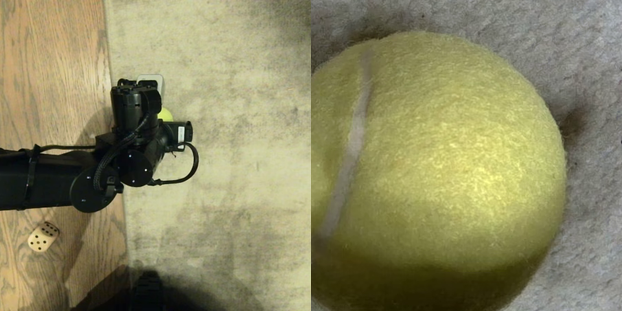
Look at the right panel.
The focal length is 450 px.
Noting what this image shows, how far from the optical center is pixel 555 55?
0.161 m

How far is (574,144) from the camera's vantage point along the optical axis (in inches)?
7.00

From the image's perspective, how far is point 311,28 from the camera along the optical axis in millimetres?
128

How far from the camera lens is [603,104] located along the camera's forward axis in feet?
0.578

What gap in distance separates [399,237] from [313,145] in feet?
0.087

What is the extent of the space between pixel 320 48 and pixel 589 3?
9.2 cm

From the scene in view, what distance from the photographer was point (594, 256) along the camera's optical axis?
0.675 ft

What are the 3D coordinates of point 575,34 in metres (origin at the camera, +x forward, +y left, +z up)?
(0.160, -0.037, 0.042)

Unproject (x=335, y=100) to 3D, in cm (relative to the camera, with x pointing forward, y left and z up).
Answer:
(9.4, 2.8, 1.2)

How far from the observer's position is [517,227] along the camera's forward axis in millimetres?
98

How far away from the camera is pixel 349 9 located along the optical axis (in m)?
0.130

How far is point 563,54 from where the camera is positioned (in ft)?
0.529

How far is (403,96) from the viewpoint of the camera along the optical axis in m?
0.095

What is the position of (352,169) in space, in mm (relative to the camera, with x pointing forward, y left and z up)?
(88, 23, -3)
